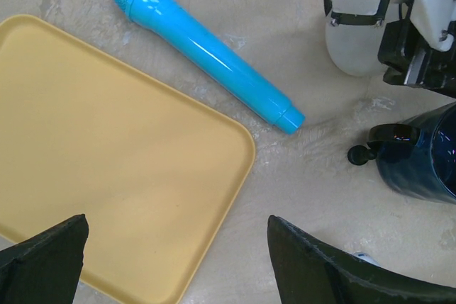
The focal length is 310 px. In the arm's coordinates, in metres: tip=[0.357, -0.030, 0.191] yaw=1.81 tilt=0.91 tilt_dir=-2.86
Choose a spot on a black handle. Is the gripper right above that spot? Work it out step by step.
Black handle: pixel (386, 133)
Going straight down, the gripper lands at: (193, 205)
Offset right in the image: about 0.163 m
Offset up in the image: about 0.064 m
Image right, in the arm's axes = (cos(yaw), sin(yaw)) = (cos(1.81), sin(1.81)) = (-0.237, 0.972)
Image up, in the arm's axes = (-sin(yaw), cos(yaw)) = (-0.972, -0.237)
Move = offset right * image right + offset up * image up = 0.163 * (-0.237, 0.972) + 0.064 * (-0.972, -0.237) = (-0.101, 0.143) m
Target = tip + move = (0.357, -0.030) + (-0.101, 0.143) = (0.256, 0.113) m
Distance to move = sqrt((-0.101)^2 + 0.143^2) = 0.175 m
Lined up (within 0.02 m)? 0.175 >= 0.02, so no
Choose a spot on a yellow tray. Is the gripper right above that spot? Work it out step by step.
Yellow tray: pixel (72, 137)
Going straight down, the gripper lands at: (193, 205)
Offset right in the image: about -0.130 m
Offset up in the image: about 0.072 m
Image right, in the arm's axes = (cos(yaw), sin(yaw)) = (cos(1.81), sin(1.81)) = (-0.237, 0.972)
Image up, in the arm's axes = (-sin(yaw), cos(yaw)) = (-0.972, -0.237)
Move = offset right * image right + offset up * image up = -0.130 * (-0.237, 0.972) + 0.072 * (-0.972, -0.237) = (-0.039, -0.143) m
Target = tip + move = (0.357, -0.030) + (-0.039, -0.143) = (0.318, -0.173) m
Distance to move = sqrt((-0.039)^2 + (-0.143)^2) = 0.148 m
Lined up (within 0.02 m)? 0.148 >= 0.02, so no
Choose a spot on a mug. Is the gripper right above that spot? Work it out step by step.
Mug: pixel (430, 149)
Going straight down, the gripper lands at: (193, 205)
Offset right in the image: about 0.190 m
Offset up in the image: about 0.048 m
Image right, in the arm's axes = (cos(yaw), sin(yaw)) = (cos(1.81), sin(1.81)) = (-0.237, 0.972)
Image up, in the arm's axes = (-sin(yaw), cos(yaw)) = (-0.972, -0.237)
Move = offset right * image right + offset up * image up = 0.190 * (-0.237, 0.972) + 0.048 * (-0.972, -0.237) = (-0.092, 0.173) m
Target = tip + move = (0.357, -0.030) + (-0.092, 0.173) = (0.265, 0.143) m
Distance to move = sqrt((-0.092)^2 + 0.173^2) = 0.196 m
Lined up (within 0.02 m)? 0.196 >= 0.02, so no
